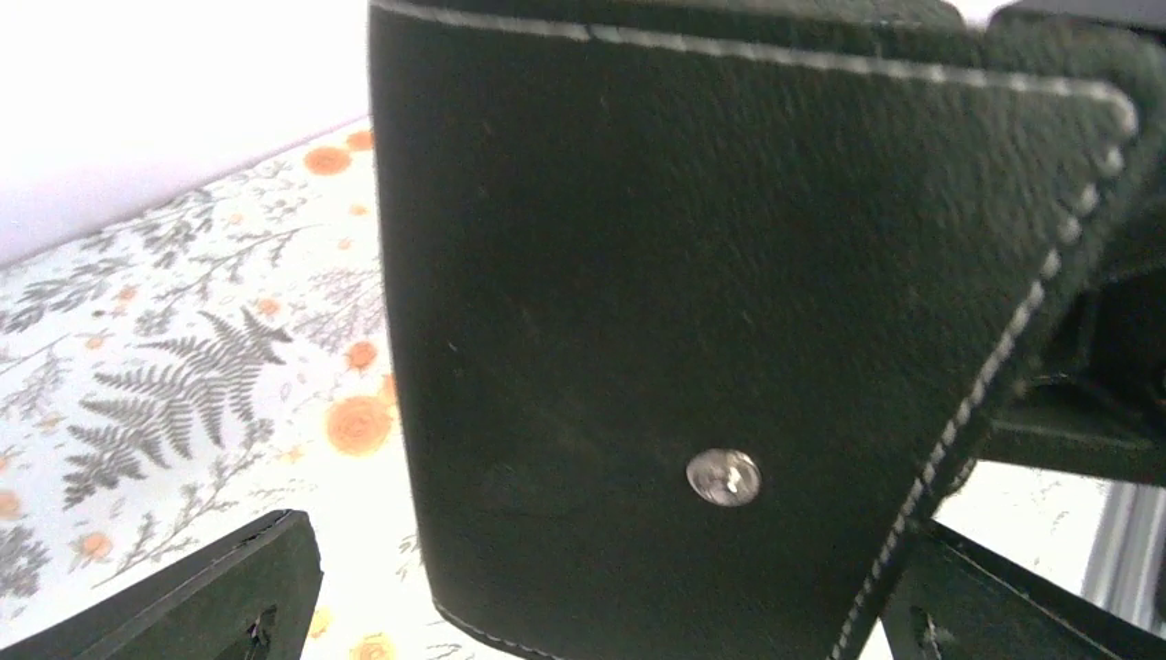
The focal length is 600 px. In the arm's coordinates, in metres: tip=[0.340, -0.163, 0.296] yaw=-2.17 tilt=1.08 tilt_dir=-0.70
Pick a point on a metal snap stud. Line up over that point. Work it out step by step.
Metal snap stud: at (722, 470)
Going straight down, the gripper lands at: (596, 543)
Error right in the image ≈ 0.012 m
Error up in the image ≈ 0.002 m
Image right, in the arm's axes = (cos(yaw), sin(yaw)) = (cos(-2.17), sin(-2.17)) = (-0.564, -0.826)
Image up, in the arm's axes = (-sin(yaw), cos(yaw)) = (0.826, -0.564)
Move = error right × image right + error up × image up = 0.012 × (-0.564, -0.826) + 0.002 × (0.826, -0.564) = (-0.005, -0.011) m
New position = tip + move = (0.340, -0.163) + (-0.005, -0.011) = (0.335, -0.174) m
Distance to move = √((-0.005)² + (-0.011)²) = 0.012 m
Lined up already (within 0.02 m)? 0.012 < 0.02, so yes
